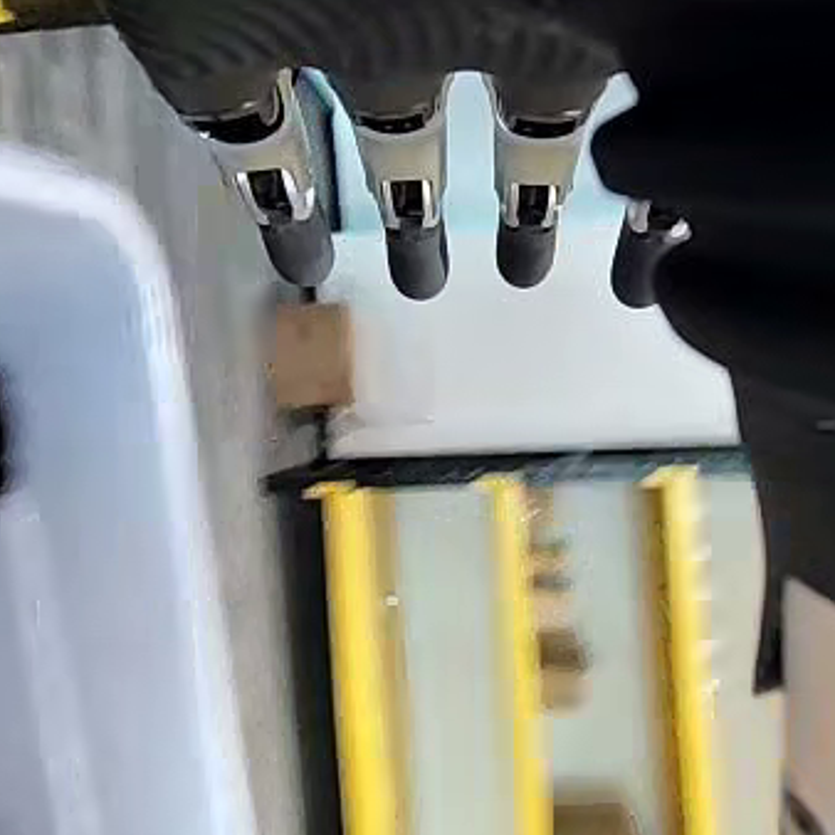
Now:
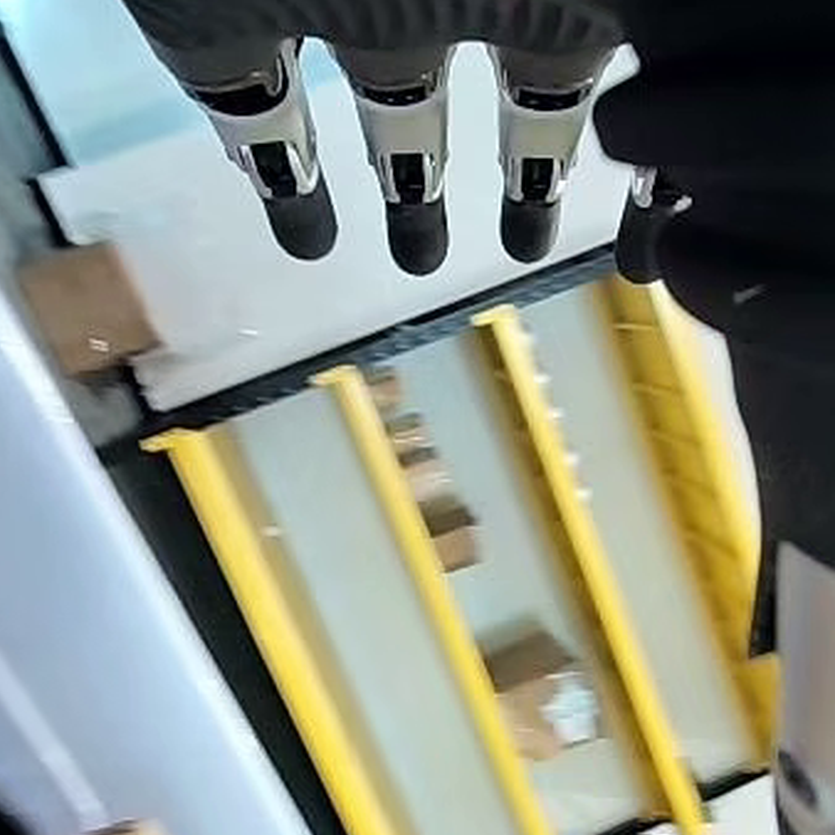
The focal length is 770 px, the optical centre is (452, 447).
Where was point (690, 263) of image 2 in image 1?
on the gripper
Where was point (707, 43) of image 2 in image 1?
on the gripper
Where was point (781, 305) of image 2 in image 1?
on the gripper
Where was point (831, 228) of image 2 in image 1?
on the gripper
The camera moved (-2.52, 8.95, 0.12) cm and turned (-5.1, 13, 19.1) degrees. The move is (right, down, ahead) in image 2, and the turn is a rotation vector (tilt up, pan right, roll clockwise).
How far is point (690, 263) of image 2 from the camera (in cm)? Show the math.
In image 1: it moves with the camera, so can't triangulate
Depth: about 6.7 cm
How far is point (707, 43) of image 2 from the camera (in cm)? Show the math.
In image 1: it moves with the camera, so can't triangulate
Depth: about 5.7 cm
